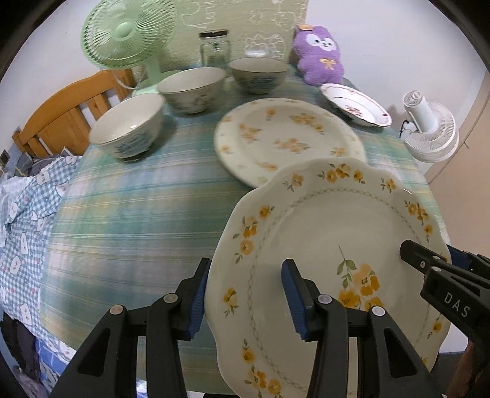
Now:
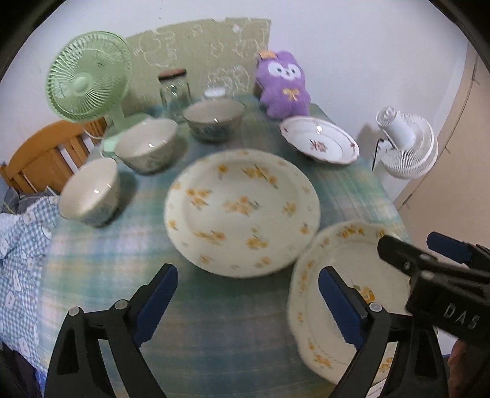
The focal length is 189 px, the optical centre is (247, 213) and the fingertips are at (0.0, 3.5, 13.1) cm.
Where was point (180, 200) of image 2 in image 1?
[232, 130]
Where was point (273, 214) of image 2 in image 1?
[322, 154]
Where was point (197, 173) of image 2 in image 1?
[248, 111]
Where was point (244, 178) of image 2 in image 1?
[291, 123]
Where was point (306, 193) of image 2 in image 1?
[353, 140]
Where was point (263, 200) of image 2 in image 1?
[311, 143]
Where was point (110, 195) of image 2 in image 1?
[153, 123]
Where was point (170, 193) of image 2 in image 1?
[220, 125]
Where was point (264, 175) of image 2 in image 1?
[310, 123]
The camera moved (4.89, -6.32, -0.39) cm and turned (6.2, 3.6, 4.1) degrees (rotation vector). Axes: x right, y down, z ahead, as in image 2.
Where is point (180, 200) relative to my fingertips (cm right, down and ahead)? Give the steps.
Same point in image 1: (232, 130)
Lens distortion: too large to triangulate
Depth by eye ≈ 24.3 cm
Right of the camera ≈ -8.9 cm
Down from the camera ≈ -1.8 cm
From the fingertips = (right, down, depth) − fingertips = (-8.9, -1.8, 24.3) − (0.0, 3.5, 13.1) = (-8.9, -5.3, 11.2) cm
Between the fingers? no
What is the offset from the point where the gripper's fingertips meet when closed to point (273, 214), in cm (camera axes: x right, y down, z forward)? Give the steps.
Same point in image 1: (322, 154)
Lens distortion: too large to triangulate
Depth by eye ≈ 26.2 cm
Right of the camera = (x − centre x) × depth / focal length = (273 − 247) × 26.2 / 189 = 3.6 cm
Down from the camera = (y − centre y) × depth / focal length = (214 − 213) × 26.2 / 189 = 0.1 cm
From the fingertips = (right, down, depth) − fingertips = (3.6, 0.1, 26.2) − (0.0, 3.5, 13.1) = (3.6, -3.4, 13.1) cm
Between the fingers? no
